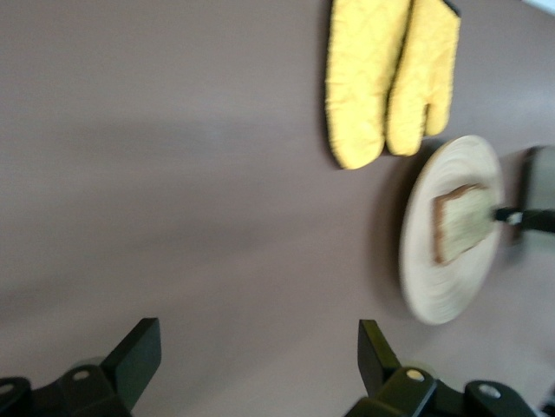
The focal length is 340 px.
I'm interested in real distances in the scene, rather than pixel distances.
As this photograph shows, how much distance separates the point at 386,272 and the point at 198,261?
0.996 ft

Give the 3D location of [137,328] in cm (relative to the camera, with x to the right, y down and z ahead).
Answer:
(-5.8, 4.8, 13.7)

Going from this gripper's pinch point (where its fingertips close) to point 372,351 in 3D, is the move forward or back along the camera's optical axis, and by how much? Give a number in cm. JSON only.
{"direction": "back", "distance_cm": 3.7}

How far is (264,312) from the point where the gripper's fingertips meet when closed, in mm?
213

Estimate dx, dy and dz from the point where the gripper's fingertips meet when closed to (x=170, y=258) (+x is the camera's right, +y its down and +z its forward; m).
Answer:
(-0.087, -0.021, 0.134)

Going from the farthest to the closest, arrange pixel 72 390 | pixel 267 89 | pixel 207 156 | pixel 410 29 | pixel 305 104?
pixel 410 29 > pixel 305 104 > pixel 267 89 > pixel 207 156 > pixel 72 390

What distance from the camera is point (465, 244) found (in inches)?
22.60

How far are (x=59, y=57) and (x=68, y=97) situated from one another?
0.026 meters

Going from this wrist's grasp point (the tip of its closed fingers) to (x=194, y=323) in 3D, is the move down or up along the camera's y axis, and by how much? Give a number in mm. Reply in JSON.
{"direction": "down", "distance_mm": 44}

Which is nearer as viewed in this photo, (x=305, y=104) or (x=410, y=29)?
(x=305, y=104)

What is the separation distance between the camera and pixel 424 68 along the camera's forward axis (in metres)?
0.433

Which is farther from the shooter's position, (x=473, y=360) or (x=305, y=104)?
(x=473, y=360)

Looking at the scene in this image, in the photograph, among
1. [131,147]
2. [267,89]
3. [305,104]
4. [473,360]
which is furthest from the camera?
[473,360]

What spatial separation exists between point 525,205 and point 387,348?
85.8 centimetres

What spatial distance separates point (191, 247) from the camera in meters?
0.309

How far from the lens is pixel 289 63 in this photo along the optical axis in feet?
1.136

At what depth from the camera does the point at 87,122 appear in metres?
0.246

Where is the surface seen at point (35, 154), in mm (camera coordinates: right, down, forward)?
(-169, -40, 230)

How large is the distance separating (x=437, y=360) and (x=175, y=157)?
62.8cm

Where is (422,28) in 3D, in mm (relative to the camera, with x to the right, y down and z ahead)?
(179, -231, 419)

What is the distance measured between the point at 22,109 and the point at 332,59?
289 mm

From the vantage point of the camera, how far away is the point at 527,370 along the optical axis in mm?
1021

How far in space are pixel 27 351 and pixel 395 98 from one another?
44.2cm

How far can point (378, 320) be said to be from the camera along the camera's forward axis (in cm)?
50.5

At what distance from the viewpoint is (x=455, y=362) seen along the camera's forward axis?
27.43 inches

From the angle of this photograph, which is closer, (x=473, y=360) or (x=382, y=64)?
(x=382, y=64)

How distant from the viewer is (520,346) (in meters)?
0.947
